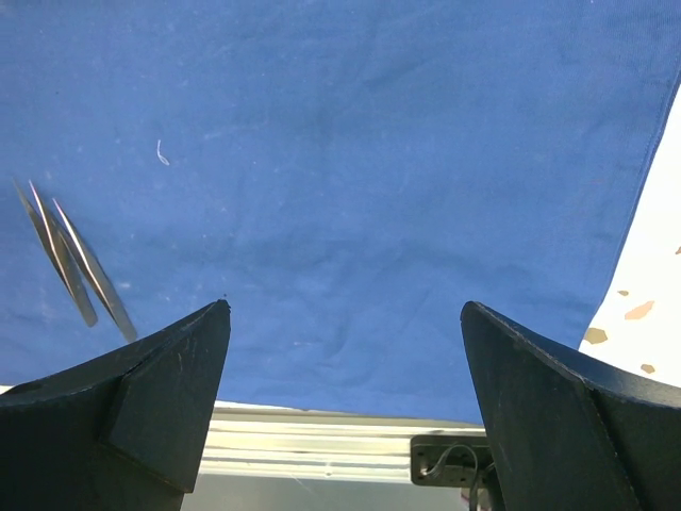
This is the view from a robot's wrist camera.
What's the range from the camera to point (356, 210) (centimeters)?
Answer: 26 cm
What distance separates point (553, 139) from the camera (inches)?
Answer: 9 in
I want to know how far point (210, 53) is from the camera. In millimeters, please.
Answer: 221 mm
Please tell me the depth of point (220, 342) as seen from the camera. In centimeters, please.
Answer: 14 cm
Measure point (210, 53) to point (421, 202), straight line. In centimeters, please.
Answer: 14 cm
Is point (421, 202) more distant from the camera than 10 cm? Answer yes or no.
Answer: yes
